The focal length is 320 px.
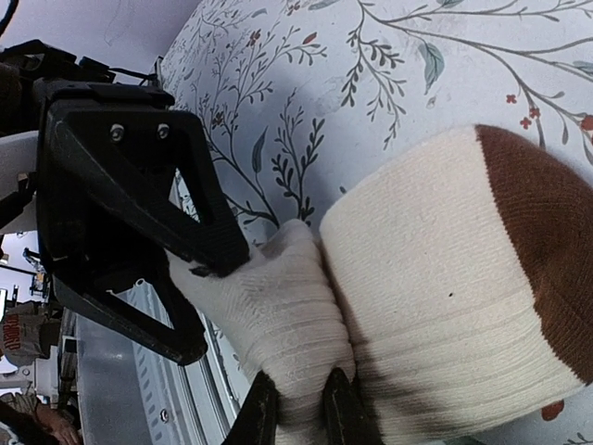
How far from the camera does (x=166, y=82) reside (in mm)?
406

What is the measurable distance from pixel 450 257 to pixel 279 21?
0.213 metres

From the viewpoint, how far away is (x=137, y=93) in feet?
0.399

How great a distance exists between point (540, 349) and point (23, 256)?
159.31 inches

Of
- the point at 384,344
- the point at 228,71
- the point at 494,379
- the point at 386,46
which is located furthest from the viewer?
the point at 228,71

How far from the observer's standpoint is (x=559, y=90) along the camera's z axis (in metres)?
0.070

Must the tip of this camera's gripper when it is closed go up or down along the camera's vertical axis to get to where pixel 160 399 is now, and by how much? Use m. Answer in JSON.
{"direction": "down", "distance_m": 0.077}

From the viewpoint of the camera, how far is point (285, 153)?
15.7 centimetres

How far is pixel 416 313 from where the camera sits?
78 millimetres

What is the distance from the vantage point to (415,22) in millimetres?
117

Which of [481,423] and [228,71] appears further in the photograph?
[228,71]

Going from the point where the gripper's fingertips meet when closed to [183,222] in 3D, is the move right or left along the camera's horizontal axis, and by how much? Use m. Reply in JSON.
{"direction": "left", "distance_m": 0.036}

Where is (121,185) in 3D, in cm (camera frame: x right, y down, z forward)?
(-5.3, -1.0, 8.5)

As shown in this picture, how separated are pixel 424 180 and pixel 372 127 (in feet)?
0.168

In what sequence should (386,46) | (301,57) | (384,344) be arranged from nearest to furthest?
(384,344) → (386,46) → (301,57)

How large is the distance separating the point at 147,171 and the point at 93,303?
0.061 metres

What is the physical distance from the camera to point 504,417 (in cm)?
5.8

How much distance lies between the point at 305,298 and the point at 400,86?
90mm

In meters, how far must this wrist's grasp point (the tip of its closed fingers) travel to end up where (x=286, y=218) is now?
0.074

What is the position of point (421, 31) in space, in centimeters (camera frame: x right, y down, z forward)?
(5.4, -8.2, 11.4)

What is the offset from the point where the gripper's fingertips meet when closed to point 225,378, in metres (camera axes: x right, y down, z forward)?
(-0.039, 0.030, 0.054)

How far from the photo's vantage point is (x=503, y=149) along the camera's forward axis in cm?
6.6

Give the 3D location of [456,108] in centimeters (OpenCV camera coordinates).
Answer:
(5.6, -3.9, 9.7)

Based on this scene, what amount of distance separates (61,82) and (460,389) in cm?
17.8

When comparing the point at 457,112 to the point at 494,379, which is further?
the point at 457,112

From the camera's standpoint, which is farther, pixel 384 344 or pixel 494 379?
pixel 384 344

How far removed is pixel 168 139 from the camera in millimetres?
117
